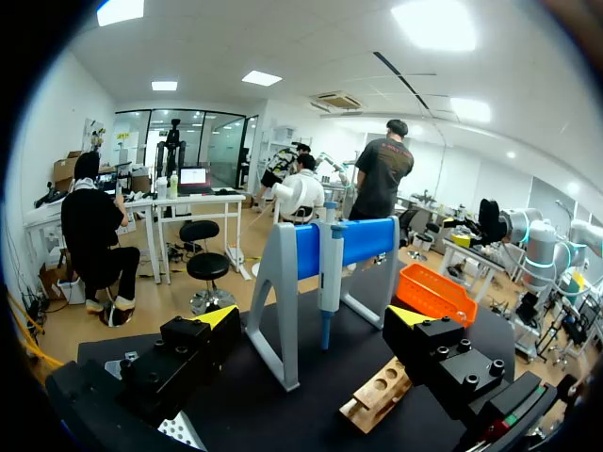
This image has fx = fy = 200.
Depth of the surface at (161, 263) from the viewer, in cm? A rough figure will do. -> approximately 166 cm
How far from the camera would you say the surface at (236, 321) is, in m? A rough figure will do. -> approximately 0.09 m
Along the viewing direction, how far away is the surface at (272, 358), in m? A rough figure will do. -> approximately 0.32 m
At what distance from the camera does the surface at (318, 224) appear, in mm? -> approximately 259 mm
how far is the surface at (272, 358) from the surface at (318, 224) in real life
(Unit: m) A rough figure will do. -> approximately 0.26 m
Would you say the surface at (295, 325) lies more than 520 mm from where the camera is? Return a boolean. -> false
